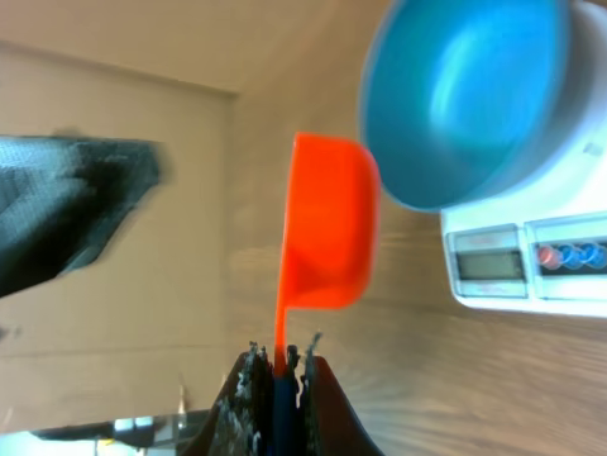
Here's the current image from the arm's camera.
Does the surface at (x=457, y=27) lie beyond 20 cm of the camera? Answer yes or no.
yes
